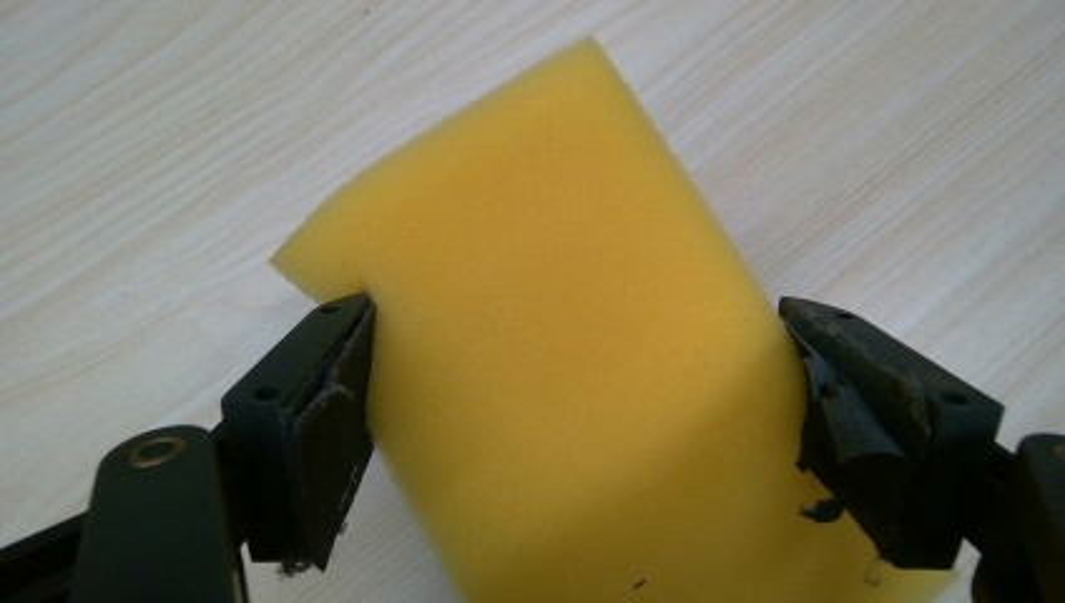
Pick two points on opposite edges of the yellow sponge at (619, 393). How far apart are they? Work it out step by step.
Actual span ≈ 7.2 cm
Opposite edges: (414, 510), (770, 308)
Span in pixels = √((770 − 414)² + (510 − 308)²) = 409 px
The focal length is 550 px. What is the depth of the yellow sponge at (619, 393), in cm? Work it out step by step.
Depth = focal length × actual span ÷ span in pixels = 550 × 7.2 ÷ 409 = 9.7 cm
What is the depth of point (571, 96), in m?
0.114
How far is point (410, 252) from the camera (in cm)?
10.2
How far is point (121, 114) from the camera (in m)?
0.198
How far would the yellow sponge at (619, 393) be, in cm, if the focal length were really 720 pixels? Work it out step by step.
Depth = focal length × actual span ÷ span in pixels = 720 × 7.2 ÷ 409 = 12.7 cm
